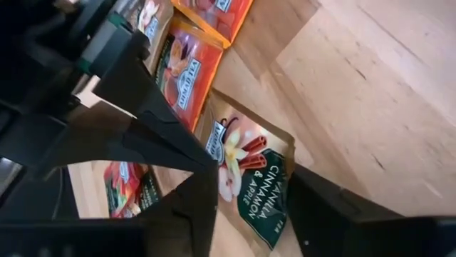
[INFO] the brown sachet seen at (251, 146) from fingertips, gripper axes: 2 mm left, then 11 mm up, then 0 mm back
